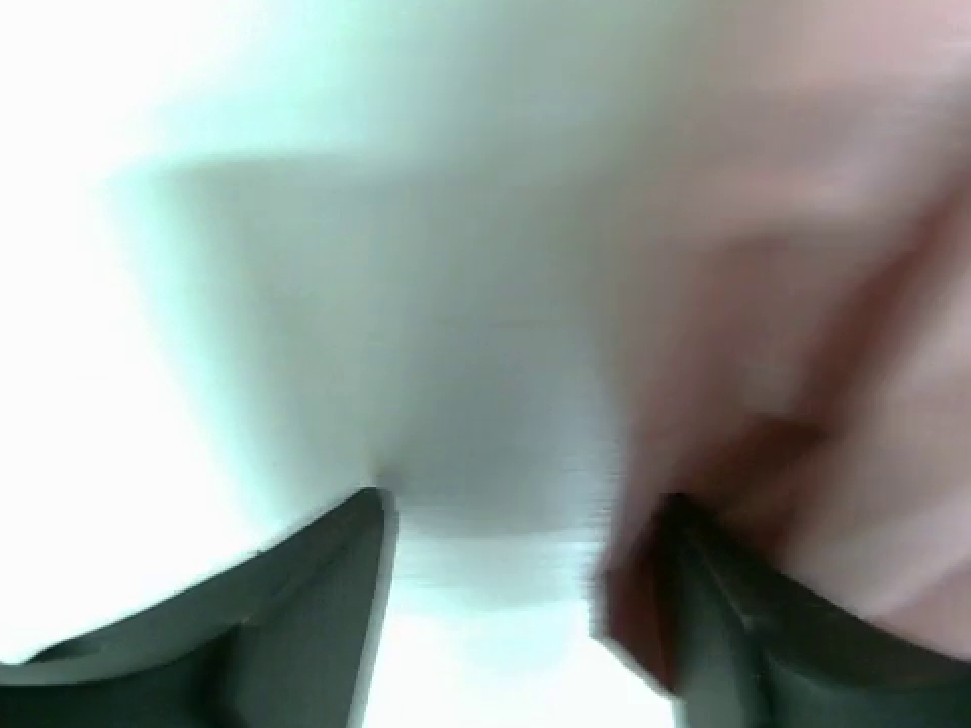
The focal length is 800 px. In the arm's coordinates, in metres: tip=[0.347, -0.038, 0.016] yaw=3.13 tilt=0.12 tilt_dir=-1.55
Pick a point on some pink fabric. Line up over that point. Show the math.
Pink fabric: pixel (923, 362)
Going straight down, the gripper lands at: (519, 497)
Error right in the picture ≈ 0.064 m
Error up in the picture ≈ 0.037 m
Picture right, in the arm's axes = (cos(yaw), sin(yaw)) = (cos(3.13), sin(3.13)) = (-1.000, 0.012)
Picture up, in the arm's axes = (-sin(yaw), cos(yaw)) = (-0.012, -1.000)
Move = error right * picture right + error up * picture up = 0.064 * (-1.000, 0.012) + 0.037 * (-0.012, -1.000) = (-0.064, -0.036) m
Target = tip + move = (0.347, -0.038) + (-0.064, -0.036) = (0.283, -0.074) m
Distance to move = sqrt((-0.064)^2 + (-0.036)^2) = 0.073 m
Lined up to begin with (within 0.02 m)? 0.073 >= 0.02, so no
